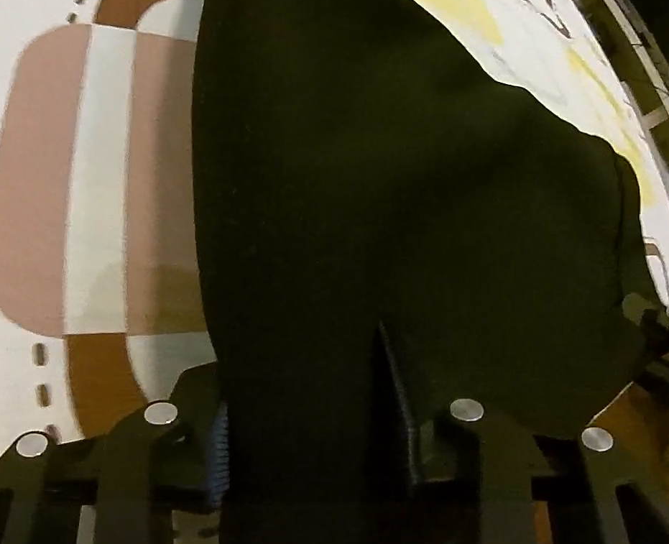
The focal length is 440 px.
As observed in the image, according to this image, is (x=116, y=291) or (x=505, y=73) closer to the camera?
(x=116, y=291)

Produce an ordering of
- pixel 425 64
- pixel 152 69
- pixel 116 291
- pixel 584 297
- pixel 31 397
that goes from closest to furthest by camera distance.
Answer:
pixel 31 397, pixel 116 291, pixel 152 69, pixel 425 64, pixel 584 297

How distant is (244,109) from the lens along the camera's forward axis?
12.2 cm

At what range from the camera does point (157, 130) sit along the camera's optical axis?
139 mm

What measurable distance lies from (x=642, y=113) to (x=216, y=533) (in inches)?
74.78

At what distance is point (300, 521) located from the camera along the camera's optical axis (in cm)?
9.8

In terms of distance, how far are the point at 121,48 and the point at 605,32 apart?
2046 mm

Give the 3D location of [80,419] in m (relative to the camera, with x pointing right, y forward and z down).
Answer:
(-0.069, 0.102, 0.043)

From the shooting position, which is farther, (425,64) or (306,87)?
(425,64)

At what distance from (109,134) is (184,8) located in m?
0.077

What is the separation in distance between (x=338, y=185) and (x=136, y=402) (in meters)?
0.087

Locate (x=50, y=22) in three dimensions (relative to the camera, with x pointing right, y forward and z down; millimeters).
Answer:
(-107, 121, -91)

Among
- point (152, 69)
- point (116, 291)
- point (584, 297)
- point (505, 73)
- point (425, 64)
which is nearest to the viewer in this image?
point (116, 291)

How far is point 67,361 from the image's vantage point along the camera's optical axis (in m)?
0.104

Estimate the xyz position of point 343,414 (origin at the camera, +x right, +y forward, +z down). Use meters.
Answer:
(0.002, 0.108, 0.036)

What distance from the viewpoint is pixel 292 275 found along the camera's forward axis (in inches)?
4.54

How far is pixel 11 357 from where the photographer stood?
0.311ft

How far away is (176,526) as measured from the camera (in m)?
0.109

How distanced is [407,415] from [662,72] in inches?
77.03

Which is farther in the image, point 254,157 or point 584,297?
point 584,297

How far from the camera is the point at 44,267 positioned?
10.7cm

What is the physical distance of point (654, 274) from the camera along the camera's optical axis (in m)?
0.464

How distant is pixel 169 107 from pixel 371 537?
0.153 meters
